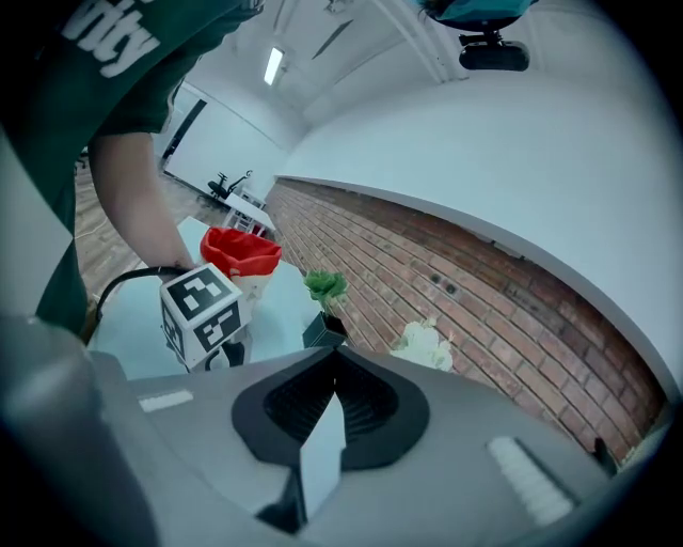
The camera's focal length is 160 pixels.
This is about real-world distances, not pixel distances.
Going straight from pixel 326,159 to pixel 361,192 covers 865 mm.
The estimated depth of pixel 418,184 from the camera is 629 mm.
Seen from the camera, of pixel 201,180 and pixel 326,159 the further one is pixel 201,180.
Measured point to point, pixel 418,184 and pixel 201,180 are 4229 mm apart.
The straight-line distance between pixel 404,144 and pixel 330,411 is 1267 mm.
